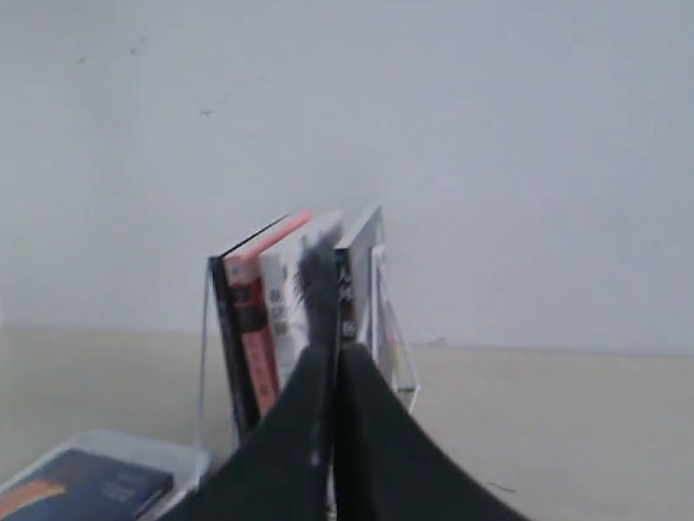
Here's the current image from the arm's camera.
Q: the depth at point column 330, row 161?
A: Depth: 729 millimeters.
Q: How far does the camera sit from point column 154, row 351?
A: Around 860 millimeters.
Q: Depth estimate for point column 152, row 419, please.
A: Point column 152, row 419 sits about 674 millimeters away.
Q: Now find how far point column 588, row 499 is from point column 154, row 351.
A: It's about 609 millimeters.
Q: In this picture, how far from the camera is point column 313, row 496?
A: The depth is 70 millimeters.
Q: Report the depth value at point column 208, row 72.
A: 758 millimeters.
Q: Give me the depth of point column 588, row 499.
A: Roughly 463 millimeters from the viewpoint.
